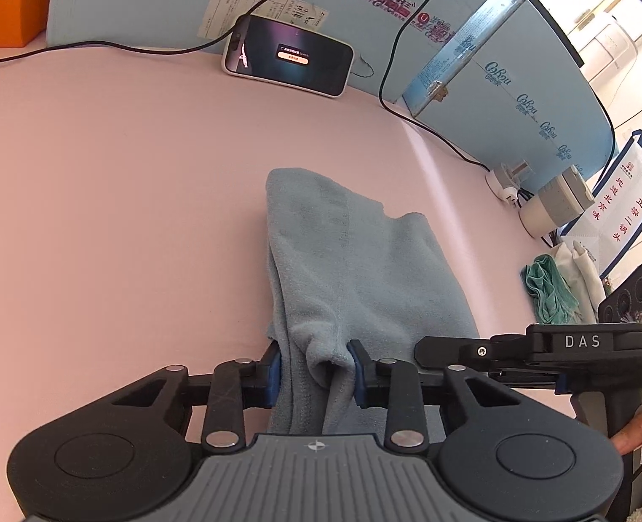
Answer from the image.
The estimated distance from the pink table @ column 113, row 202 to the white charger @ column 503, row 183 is 0.531 meters.
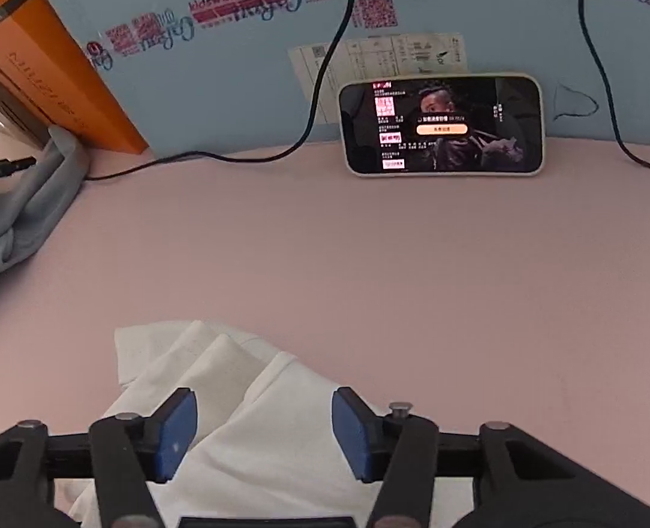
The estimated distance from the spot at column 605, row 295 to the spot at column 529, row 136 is 0.122 meters.
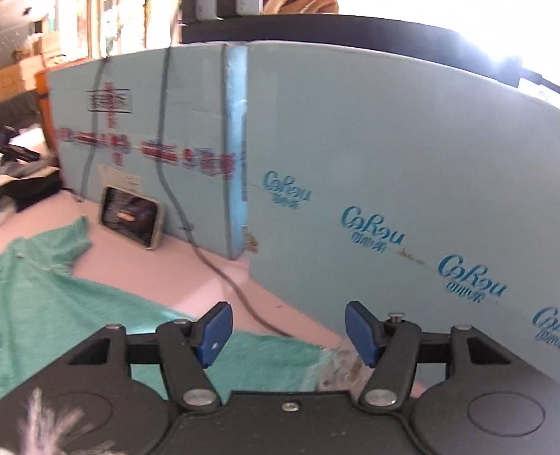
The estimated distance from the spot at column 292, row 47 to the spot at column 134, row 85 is 0.248 meters.
